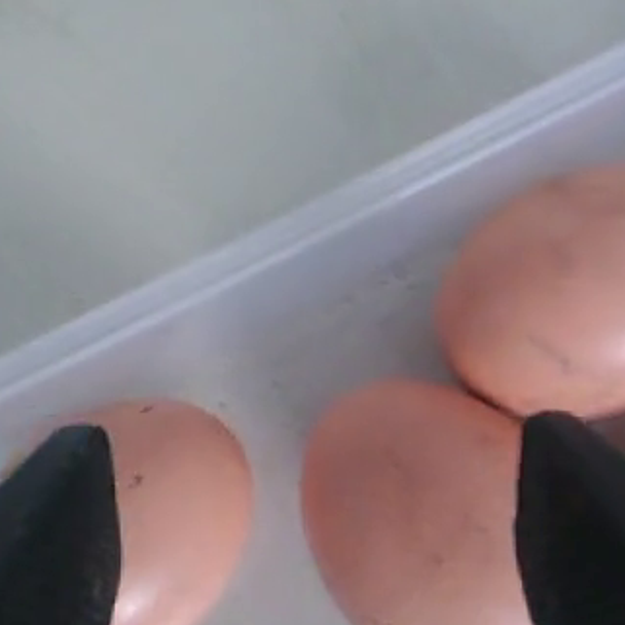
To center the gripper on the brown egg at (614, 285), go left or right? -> Right.
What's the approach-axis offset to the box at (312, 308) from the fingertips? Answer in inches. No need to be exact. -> 3 in.
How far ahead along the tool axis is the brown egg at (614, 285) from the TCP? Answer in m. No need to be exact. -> 0.04 m.
